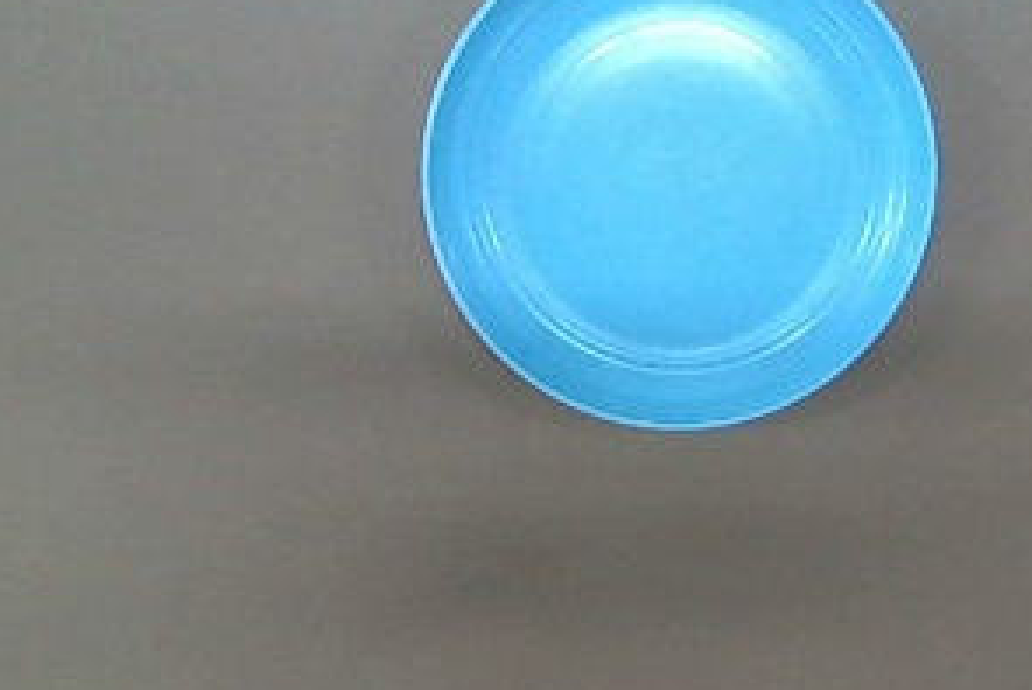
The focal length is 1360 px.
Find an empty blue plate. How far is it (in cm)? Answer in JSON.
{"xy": [687, 173], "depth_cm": 53.5}
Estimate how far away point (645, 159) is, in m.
0.53
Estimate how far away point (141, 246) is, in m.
0.55
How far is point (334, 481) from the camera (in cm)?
57.1
